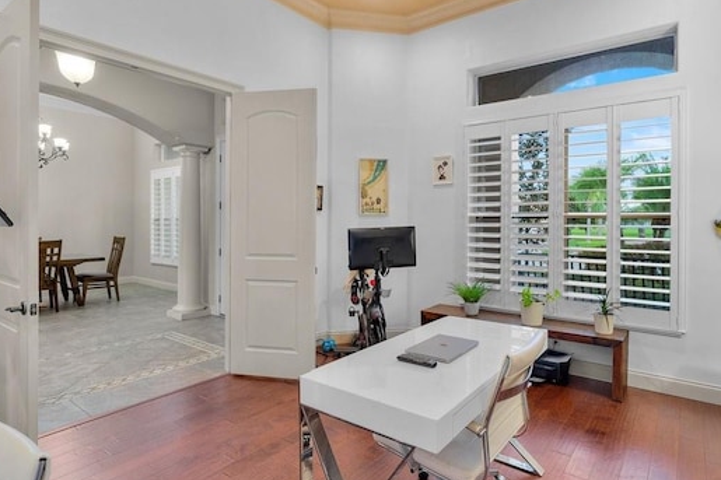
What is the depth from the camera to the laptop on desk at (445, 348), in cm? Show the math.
Edges: (404, 354), (477, 342)
Physical span across the view ≈ 35.1 cm
Apparent span = sqrt((477 - 404)^2 + (354 - 342)^2) = 74 px
Focal length ≈ 420 px
Depth = focal length * physical span / apparent span = 420 * 35.1 / 74 = 199.2 cm
